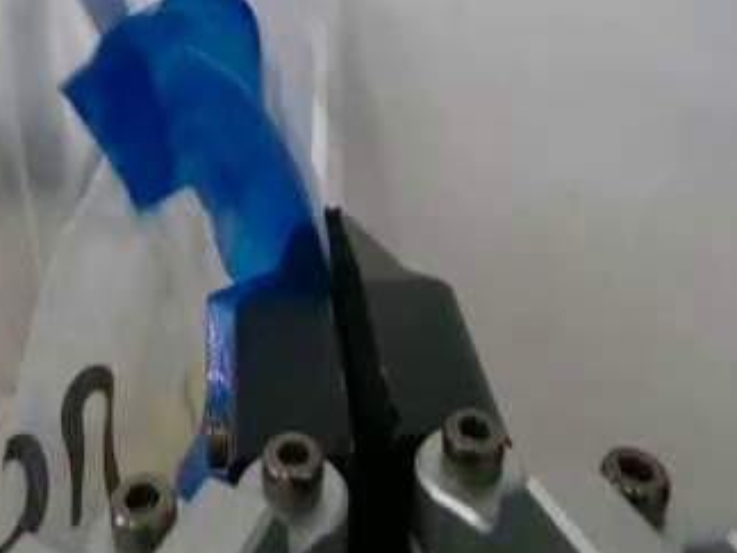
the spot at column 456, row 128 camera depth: 39.9 centimeters
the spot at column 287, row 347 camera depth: 11.0 centimeters
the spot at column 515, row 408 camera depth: 43.9 centimeters
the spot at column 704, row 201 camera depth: 39.3 centimeters
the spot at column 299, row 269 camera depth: 13.3 centimeters
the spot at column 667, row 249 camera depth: 40.2 centimeters
